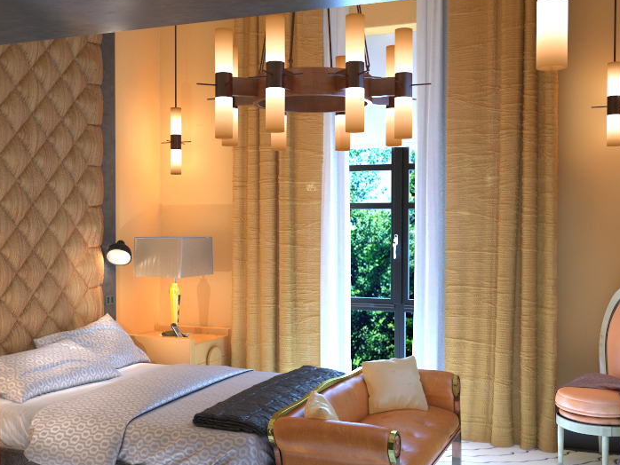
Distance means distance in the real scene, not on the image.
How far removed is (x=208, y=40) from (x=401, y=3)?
1619 mm

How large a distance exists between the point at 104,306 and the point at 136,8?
3978 millimetres

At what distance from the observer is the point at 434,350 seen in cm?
560

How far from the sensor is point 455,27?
18.2 feet

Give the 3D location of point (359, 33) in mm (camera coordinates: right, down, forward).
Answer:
(223, -904, 3596)

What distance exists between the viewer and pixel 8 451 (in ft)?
13.4

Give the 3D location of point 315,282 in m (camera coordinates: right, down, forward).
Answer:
(0.04, 0.38, 5.94)

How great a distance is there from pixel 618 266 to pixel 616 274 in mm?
55

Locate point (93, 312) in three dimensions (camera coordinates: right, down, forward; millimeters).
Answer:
(-1552, 577, 5600)

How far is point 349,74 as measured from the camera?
3.60 m

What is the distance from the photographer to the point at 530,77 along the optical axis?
531cm

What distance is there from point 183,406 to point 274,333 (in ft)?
6.29

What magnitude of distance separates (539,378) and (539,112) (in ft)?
5.91

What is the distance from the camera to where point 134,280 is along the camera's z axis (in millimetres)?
6263

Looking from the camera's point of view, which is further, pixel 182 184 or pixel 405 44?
pixel 182 184

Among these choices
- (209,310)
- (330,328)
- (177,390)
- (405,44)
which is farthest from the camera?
(209,310)

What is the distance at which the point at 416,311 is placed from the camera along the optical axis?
572 cm

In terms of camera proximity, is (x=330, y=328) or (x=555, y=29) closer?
(x=555, y=29)

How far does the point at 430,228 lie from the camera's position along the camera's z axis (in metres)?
5.61

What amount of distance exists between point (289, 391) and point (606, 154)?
2.72 meters

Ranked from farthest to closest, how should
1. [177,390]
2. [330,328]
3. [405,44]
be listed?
[330,328]
[177,390]
[405,44]

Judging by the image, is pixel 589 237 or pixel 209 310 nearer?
pixel 589 237

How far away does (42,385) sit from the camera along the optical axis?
4.43 m
